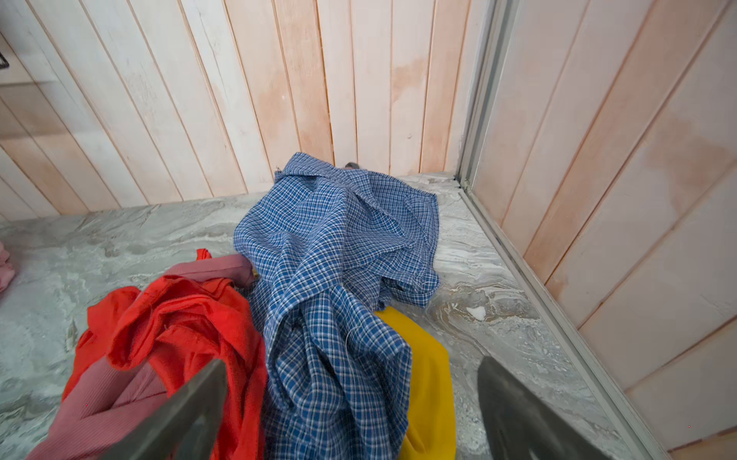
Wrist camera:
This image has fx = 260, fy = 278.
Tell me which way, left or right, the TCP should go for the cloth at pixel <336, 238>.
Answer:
Left
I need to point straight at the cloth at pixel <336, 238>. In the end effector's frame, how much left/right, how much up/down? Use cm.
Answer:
Left by 1.0 cm and down by 2.3 cm
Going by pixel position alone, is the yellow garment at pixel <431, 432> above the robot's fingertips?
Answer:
No
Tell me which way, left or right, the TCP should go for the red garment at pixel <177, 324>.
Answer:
Left
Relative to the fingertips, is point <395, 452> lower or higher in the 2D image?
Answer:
Lower
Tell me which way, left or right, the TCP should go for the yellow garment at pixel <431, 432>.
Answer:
Right
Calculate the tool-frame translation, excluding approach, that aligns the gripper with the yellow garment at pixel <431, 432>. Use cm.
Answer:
Right by 6.5 cm and down by 13.8 cm
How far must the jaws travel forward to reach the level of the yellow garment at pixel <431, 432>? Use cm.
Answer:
4.9 cm
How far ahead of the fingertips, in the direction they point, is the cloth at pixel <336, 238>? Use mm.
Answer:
135 mm
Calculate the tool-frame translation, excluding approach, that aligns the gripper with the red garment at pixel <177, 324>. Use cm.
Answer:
Left by 12.4 cm and down by 5.8 cm
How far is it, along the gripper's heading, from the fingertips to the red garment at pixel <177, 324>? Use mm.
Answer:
77 mm
